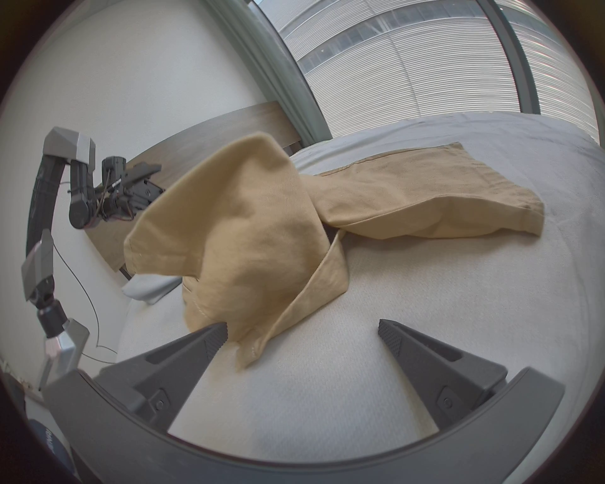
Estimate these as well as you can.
### whether the point at (279, 152) is farther from the viewer than the point at (286, 379)
(yes/no)
yes

### Please tell me the depth of the point at (233, 126) as seen from the camera. Reply in plain English.
I'd estimate 34.5 inches.

### In this picture, how far from the camera is the point at (174, 214)? Reply in plain English.
It's about 4.4 inches away.

### Which one is less deep in the scene, the point at (256, 201) or the point at (329, 224)? Reply in plain English.
Closer: the point at (256, 201)

### What's the distance from my viewpoint to the point at (412, 321)? Reply in plain English.
2.7 inches.

